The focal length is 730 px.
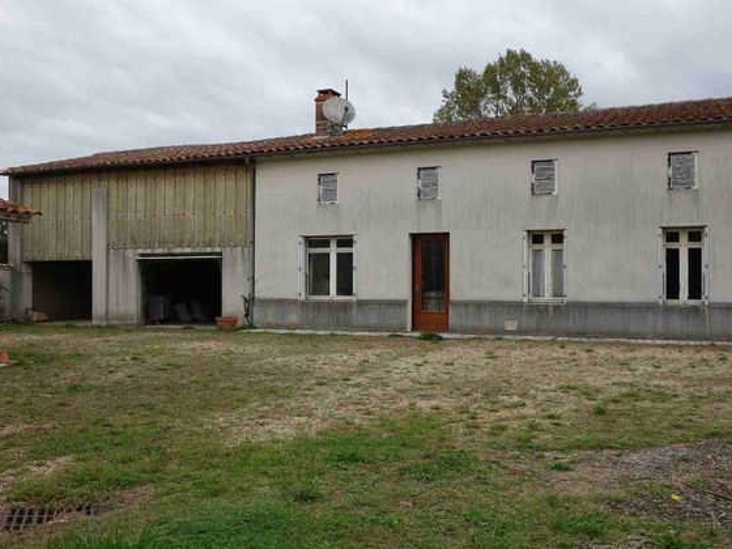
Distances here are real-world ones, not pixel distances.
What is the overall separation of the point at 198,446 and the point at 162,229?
48.5 ft

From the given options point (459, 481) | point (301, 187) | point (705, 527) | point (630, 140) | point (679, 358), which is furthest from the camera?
point (301, 187)

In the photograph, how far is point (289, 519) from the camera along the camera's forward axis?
13.4 feet

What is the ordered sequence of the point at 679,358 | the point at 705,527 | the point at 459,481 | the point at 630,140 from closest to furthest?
the point at 705,527 → the point at 459,481 → the point at 679,358 → the point at 630,140

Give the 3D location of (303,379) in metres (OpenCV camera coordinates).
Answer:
(-0.84, 1.42, 9.81)

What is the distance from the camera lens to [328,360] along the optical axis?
1210 cm

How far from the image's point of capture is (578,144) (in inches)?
627

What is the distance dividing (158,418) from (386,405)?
2337 mm

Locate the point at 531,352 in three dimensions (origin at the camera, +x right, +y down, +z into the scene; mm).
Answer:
(2983, 1403, 13128)

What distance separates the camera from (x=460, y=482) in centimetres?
485

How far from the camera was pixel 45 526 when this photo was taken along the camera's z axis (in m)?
4.19

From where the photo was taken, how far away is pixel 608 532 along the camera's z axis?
12.9 ft

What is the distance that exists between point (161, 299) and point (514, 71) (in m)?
20.4

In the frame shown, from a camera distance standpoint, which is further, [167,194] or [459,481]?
[167,194]

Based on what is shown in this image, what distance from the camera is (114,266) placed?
66.8 feet

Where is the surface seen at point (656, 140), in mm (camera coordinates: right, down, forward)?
(6105, -2813, 15270)

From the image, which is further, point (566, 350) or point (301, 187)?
point (301, 187)

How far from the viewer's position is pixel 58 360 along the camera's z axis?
1213 cm

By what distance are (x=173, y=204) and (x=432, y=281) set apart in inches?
294

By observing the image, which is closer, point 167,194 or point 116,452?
point 116,452

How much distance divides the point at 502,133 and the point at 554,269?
325 cm

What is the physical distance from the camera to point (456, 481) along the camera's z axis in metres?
4.89

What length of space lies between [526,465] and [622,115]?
13.4 metres
